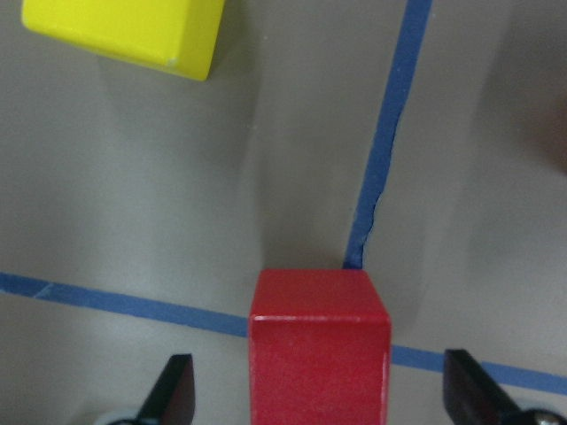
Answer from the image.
How far am I from the yellow block, measured at the fingertips? Measure in mm. -> About 125mm.
